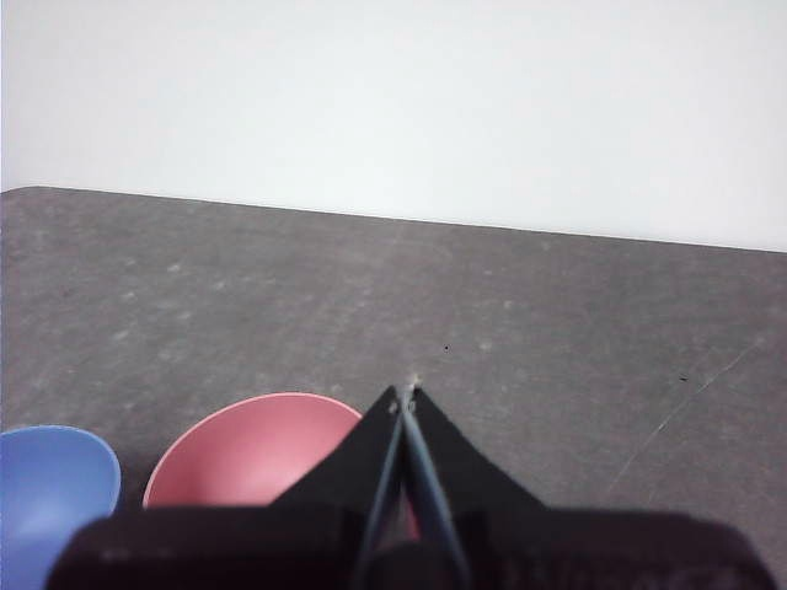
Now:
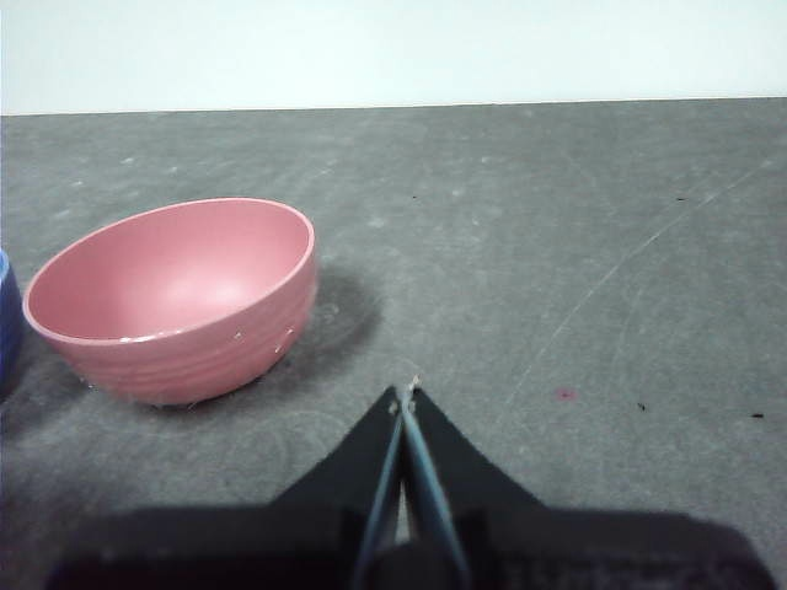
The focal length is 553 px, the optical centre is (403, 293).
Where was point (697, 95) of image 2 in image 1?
[698, 239]
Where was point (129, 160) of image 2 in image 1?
[176, 267]
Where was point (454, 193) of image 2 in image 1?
[482, 347]
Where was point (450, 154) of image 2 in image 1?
[476, 293]
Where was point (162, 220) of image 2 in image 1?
[244, 409]
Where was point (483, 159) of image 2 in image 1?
[507, 303]
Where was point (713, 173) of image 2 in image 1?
[712, 349]
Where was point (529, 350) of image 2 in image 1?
hidden
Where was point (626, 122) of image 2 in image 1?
[634, 269]
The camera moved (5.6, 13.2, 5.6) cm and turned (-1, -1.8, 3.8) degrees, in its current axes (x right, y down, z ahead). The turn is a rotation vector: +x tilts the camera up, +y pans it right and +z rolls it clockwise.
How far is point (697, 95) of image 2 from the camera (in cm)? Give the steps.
Match in image 1: (698, 239)
Lens distortion: small
Corrected for the turn = (698, 239) rotated by (1, 1.8, -3.8) degrees = (717, 208)
Parallax in y = 208 - 95 = 113 px
Pixels from centre = 208 - 293 = -85 px
Depth = (focal length * move down - pixels from centre * move ahead) / parallax = (553 * 13.2 - (-85) * 5.6) / 113 = (7299.6 - (-476)) / 113 = 7775.6 / 113 = 68.8 cm
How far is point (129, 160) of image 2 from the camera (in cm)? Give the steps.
Match in image 1: (176, 267)
Lens distortion: small
Corrected for the turn = (176, 267) rotated by (1, 1.8, -3.8) degrees = (194, 272)
Parallax in y = 272 - 160 = 112 px
Pixels from centre = 272 - 293 = -21 px
Depth = (focal length * move down - pixels from centre * move ahead) / parallax = (553 * 13.2 - (-21) * 5.6) / 112 = (7299.6 - (-117.6)) / 112 = 7417.2 / 112 = 66.2 cm
